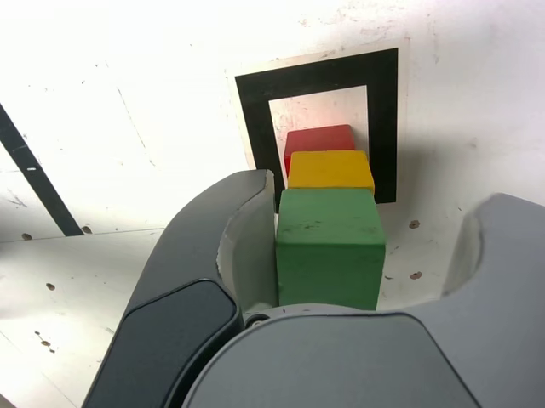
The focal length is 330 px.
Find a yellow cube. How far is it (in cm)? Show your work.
Position in the image: (330, 167)
Edge pixels: (289, 166), (370, 172)
Apparent span = √((370 − 289)² + (172 − 166)²) = 81 px
True span ≈ 4.0 cm
Depth = focal length × true span / apparent span = 330 × 4.0 / 81 = 16.3 cm
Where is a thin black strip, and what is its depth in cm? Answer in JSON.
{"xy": [30, 169], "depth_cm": 26.3}
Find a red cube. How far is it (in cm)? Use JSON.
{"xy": [317, 137], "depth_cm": 20.9}
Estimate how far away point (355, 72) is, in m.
0.199
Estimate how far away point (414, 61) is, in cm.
19.3
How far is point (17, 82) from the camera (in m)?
0.223
